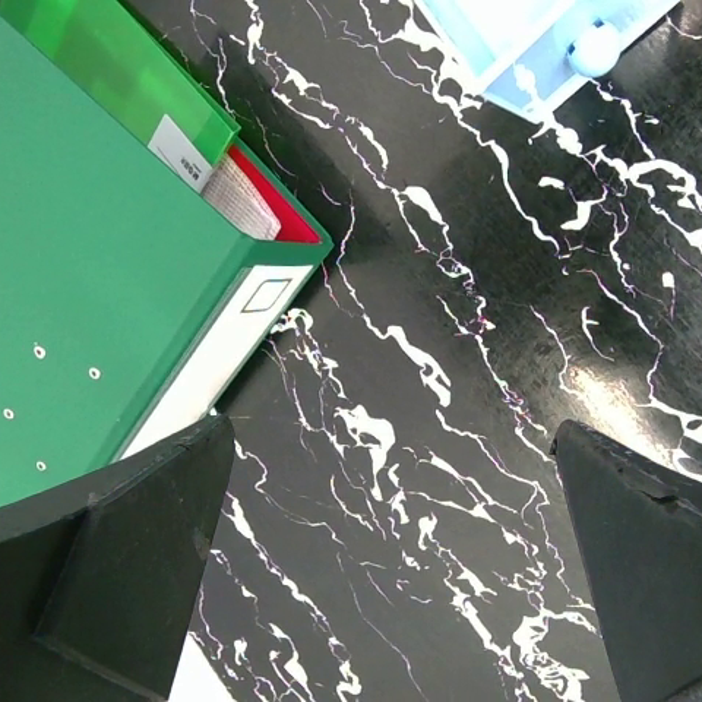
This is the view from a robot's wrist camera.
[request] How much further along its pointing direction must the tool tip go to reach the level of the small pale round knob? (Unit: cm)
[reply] The along-axis distance from the fingertips to the small pale round knob works out to 13.6 cm.
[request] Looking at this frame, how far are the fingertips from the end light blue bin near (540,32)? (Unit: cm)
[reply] The end light blue bin lies roughly 13.7 cm from the fingertips.
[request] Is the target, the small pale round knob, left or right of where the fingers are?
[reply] To reach the small pale round knob, the hand has to go right.
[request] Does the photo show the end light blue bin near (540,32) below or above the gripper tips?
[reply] The end light blue bin near (540,32) appears above the gripper tips in the photo.
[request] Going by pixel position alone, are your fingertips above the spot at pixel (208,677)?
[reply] Yes.
